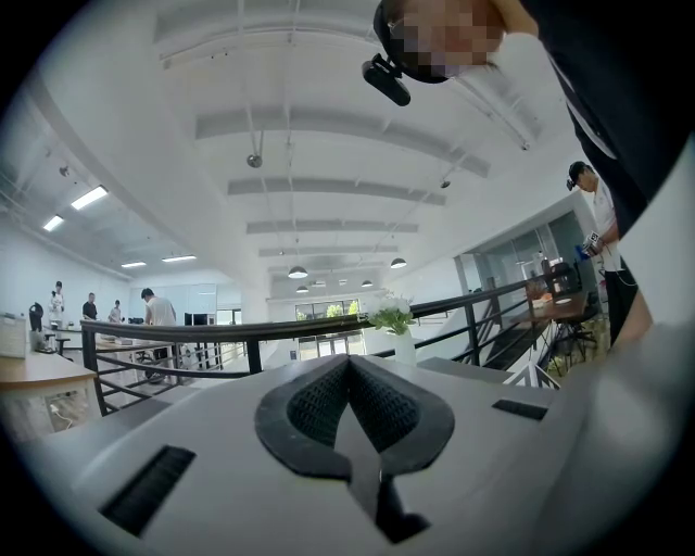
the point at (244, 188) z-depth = 2.84 metres
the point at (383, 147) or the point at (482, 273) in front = the point at (383, 147)
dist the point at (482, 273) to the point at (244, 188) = 7.13 metres
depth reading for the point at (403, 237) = 5.85 metres
